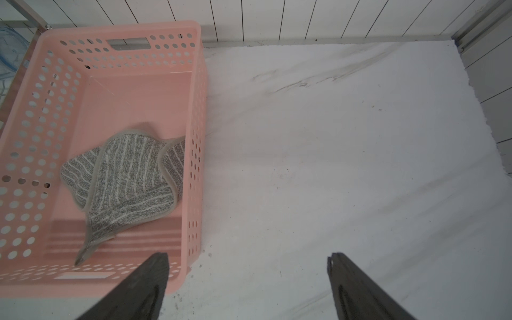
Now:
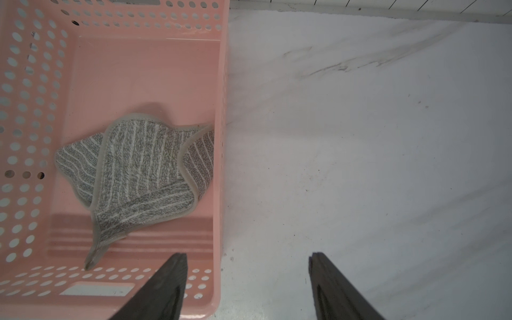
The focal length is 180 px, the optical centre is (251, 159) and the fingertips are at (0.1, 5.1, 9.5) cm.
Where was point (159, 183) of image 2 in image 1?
[145, 186]
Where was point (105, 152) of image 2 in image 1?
[101, 161]
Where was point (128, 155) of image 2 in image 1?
[119, 162]
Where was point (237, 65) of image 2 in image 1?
[215, 88]
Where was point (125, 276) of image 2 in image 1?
[109, 268]
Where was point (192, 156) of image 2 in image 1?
[171, 158]
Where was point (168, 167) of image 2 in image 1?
[153, 171]
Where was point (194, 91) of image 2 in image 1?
[179, 111]
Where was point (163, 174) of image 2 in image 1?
[149, 177]
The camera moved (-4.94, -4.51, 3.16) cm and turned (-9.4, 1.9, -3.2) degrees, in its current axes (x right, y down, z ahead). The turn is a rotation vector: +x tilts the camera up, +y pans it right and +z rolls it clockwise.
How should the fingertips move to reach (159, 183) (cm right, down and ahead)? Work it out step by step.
Match in image 1: (145, 186)
Lens distortion: small
With the camera's turn undone = (145, 186) rotated by (9.4, -1.9, 3.2) degrees = (137, 150)
Parallax in y = 150 − 183 = -33 px
Pixels from centre = 150 − 159 = -9 px
Depth = (focal length × move down − pixels from centre × move ahead) / parallax = (180 × (-4.51) − (-9) × 3.16) / (-33) = (-811.8 − (-28.44)) / (-33) = -783.36 / (-33) = 23.7 cm
Right of the camera ≈ -12.1 cm
Down from the camera ≈ 3.0 cm
From the fingertips = (right, down, depth) − fingertips = (-12.1, 3.0, 23.7) − (0.1, 5.1, 9.5) = (-12.2, -2.1, 14.2) cm
Between the fingers? no
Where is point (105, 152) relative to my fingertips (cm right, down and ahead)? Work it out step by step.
Match in image 1: (101, 161)
Lens distortion: small
With the camera's turn undone = (101, 161) rotated by (9.4, -1.9, 3.2) degrees = (89, 122)
Parallax in y = 122 − 152 = -30 px
Pixels from centre = 122 − 159 = -37 px
Depth = (focal length × move down − pixels from centre × move ahead) / parallax = (180 × (-4.51) − (-37) × 3.16) / (-30) = (-811.8 − (-116.92)) / (-30) = -694.88 / (-30) = 23.2 cm
Right of the camera = (x − centre x) × depth / focal length = (105 − 251) × 23.2 / 180 = -18.8 cm
Down from the camera = (y − centre y) × depth / focal length = (152 − 159) × 23.2 / 180 = -0.9 cm
From the fingertips = (right, down, depth) − fingertips = (-18.8, -0.9, 23.2) − (0.1, 5.1, 9.5) = (-18.9, -6.0, 13.7) cm
Between the fingers? no
